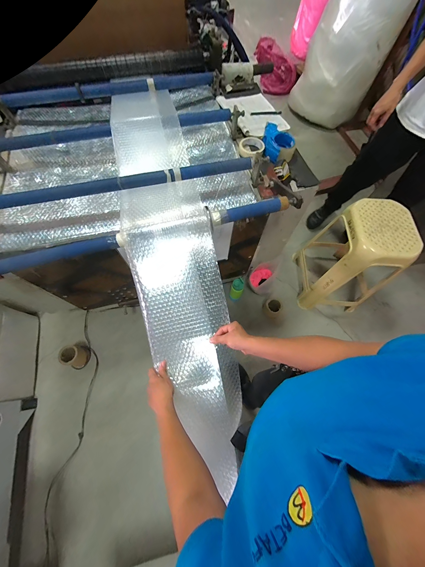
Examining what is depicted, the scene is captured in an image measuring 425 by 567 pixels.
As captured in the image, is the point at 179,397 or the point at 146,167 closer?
the point at 179,397

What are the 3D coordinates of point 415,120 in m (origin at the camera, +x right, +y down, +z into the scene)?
(0.835, -0.671, 0.862)

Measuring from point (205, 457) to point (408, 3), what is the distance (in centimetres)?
274.9

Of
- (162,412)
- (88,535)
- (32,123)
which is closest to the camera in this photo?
(162,412)

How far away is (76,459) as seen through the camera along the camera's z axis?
3.506ft

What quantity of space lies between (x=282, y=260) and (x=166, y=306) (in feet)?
3.617

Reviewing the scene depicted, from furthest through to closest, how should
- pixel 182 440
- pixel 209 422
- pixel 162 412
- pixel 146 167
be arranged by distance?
pixel 146 167, pixel 209 422, pixel 162 412, pixel 182 440

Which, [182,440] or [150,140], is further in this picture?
[150,140]

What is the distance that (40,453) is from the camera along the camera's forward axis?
1.054 m

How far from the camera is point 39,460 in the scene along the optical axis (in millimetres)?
1030

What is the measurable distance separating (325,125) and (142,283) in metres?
2.543

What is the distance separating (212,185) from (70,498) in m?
1.603

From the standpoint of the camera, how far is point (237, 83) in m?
0.985

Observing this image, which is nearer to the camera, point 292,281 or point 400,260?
point 400,260

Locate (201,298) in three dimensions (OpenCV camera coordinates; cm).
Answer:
(-2.9, 4.2, 57.5)

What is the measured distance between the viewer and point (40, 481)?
1004mm

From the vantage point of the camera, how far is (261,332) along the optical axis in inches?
53.27

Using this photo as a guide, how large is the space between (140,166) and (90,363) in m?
1.147

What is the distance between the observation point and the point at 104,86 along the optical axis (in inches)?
34.42

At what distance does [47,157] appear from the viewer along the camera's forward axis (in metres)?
0.777

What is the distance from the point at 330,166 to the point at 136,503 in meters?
3.026

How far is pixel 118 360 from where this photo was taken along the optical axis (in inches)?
52.54

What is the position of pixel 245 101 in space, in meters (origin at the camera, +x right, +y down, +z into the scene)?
(0.148, -0.824, 0.944)
